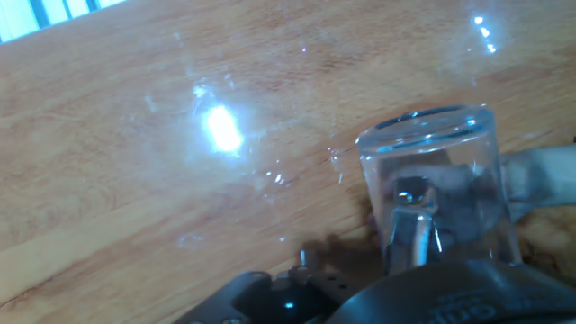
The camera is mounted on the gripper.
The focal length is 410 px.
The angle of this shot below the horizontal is 89 deg.
